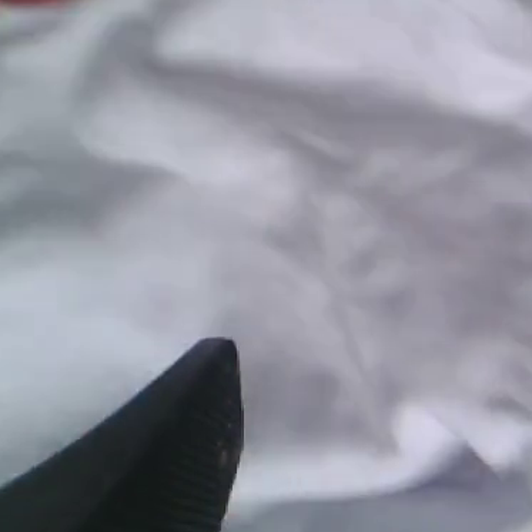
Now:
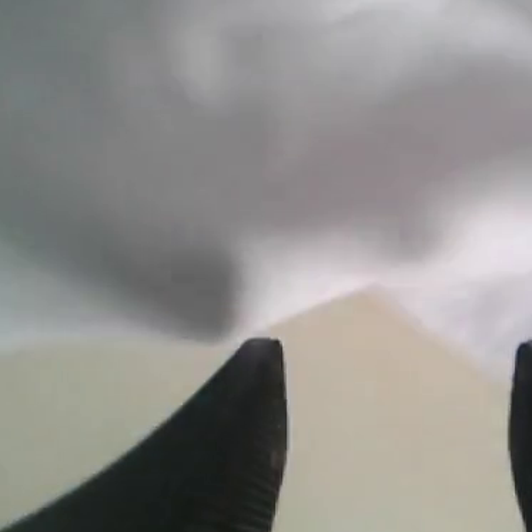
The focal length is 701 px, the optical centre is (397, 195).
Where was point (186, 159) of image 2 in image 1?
hidden
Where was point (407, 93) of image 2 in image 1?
[346, 427]
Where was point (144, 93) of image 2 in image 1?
hidden
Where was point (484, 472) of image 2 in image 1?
out of view
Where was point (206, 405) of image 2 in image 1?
on the gripper
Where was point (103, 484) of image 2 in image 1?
on the gripper
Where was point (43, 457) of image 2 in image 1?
out of view
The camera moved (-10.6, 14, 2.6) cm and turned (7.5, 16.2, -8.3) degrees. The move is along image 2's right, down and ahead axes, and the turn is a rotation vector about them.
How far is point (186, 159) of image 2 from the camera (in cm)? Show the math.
Same point in image 1: hidden, so can't triangulate
Depth by eye ≈ 19.3 cm
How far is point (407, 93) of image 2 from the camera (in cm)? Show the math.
Same point in image 1: (346, 427)
Lens distortion: small
Without the rotation = (346, 427) rotated by (-7.5, -16.2, 8.3) degrees = (82, 529)
Parallax in y = 529 - 93 = 436 px
Pixels from centre = 529 - 195 = 334 px
Depth = (focal length * move down - pixels from centre * move ahead) / parallax = (701 * 14 - 334 * 2.6) / 436 = (9814 - 868.4) / 436 = 8945.6 / 436 = 20.5 cm
